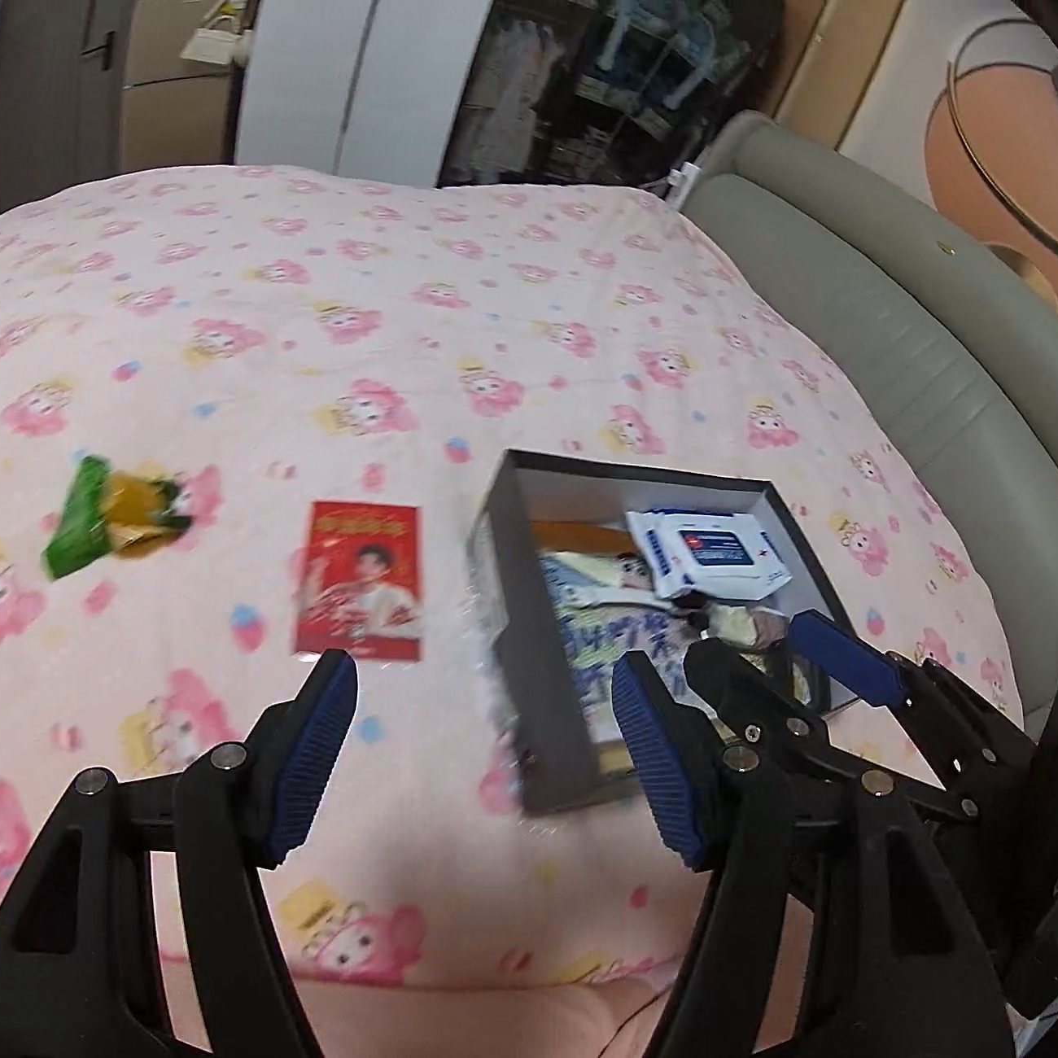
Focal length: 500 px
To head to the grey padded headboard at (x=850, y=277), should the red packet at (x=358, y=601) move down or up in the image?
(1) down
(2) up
2
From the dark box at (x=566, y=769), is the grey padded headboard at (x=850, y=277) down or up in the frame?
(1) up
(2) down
1
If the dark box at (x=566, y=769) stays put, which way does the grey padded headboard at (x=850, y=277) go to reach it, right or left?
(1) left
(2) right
1
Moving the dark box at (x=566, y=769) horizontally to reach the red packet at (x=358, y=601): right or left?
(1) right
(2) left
2
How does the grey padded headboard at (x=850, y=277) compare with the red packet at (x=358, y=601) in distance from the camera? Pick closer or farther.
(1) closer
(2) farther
2
